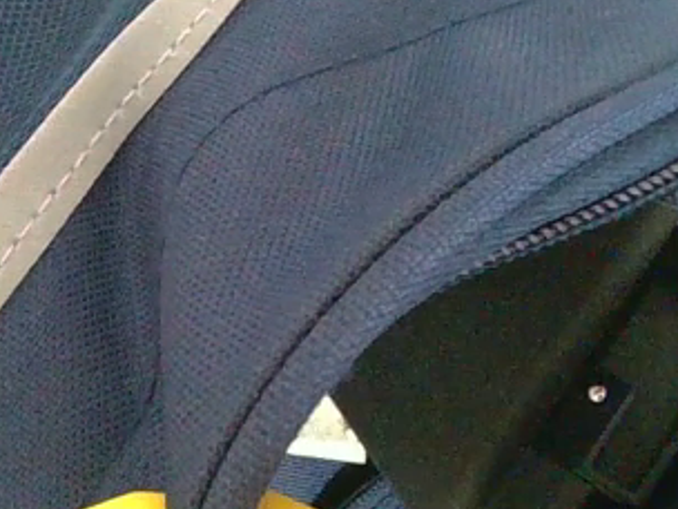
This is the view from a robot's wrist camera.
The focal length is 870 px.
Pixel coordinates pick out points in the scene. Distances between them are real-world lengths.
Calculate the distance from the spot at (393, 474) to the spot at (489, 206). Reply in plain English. I get 59 millimeters.
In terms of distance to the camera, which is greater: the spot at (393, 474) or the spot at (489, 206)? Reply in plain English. The spot at (393, 474), by depth.
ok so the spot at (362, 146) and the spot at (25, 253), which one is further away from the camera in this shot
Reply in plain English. The farther one is the spot at (25, 253).
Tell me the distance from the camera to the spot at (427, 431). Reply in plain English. 128 millimeters, roughly.
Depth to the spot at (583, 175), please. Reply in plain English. I'd say 88 millimeters.
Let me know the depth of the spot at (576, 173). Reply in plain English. I'd estimate 87 millimeters.
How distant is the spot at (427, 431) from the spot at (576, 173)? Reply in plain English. Somewhere around 53 millimeters.
